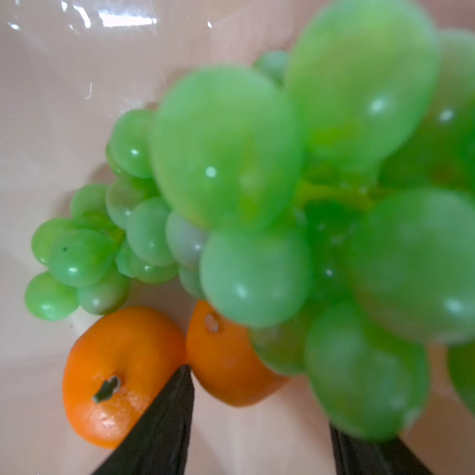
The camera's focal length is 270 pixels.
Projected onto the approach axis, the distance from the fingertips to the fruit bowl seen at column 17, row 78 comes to 2.0 inches.
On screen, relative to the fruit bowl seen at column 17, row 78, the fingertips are lower.
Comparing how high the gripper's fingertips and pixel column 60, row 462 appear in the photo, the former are higher.
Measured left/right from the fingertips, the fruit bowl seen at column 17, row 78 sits 3.7 inches to the left.
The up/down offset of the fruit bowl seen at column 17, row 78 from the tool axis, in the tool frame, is 3.6 inches up.
